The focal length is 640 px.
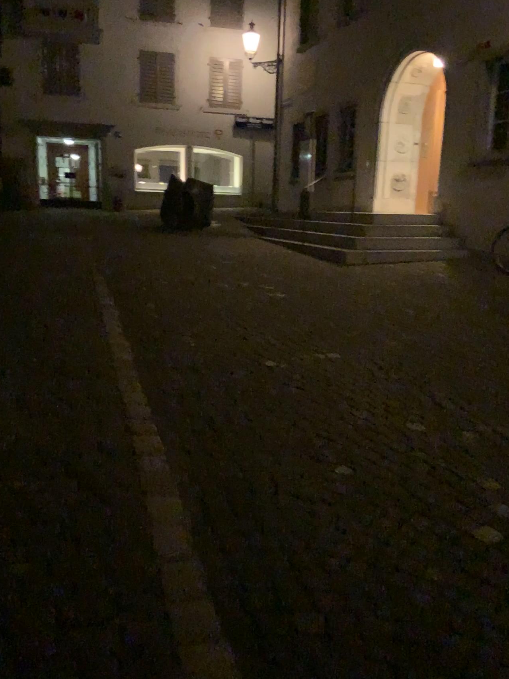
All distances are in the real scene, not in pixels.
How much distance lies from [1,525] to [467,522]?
5.83 ft

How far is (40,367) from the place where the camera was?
162 inches

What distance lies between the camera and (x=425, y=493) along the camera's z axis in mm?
2759

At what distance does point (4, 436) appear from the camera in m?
3.06

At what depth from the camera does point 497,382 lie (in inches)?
168

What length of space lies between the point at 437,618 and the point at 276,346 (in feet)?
9.92

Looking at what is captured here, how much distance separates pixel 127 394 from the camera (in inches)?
148

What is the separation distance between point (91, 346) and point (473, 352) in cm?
289

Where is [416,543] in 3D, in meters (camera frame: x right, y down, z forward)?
(0.60, 0.76, 2.38)

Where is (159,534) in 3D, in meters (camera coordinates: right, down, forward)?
(-0.35, 0.72, 2.35)

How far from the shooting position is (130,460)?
2923 millimetres

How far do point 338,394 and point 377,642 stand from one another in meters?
2.15

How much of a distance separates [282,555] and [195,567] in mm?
317

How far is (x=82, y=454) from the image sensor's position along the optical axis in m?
2.95

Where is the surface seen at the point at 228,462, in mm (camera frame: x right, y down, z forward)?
(-122, 581, 3001)

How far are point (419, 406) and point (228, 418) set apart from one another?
1155 millimetres

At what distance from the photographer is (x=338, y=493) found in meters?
2.74

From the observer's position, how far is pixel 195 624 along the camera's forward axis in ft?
6.32
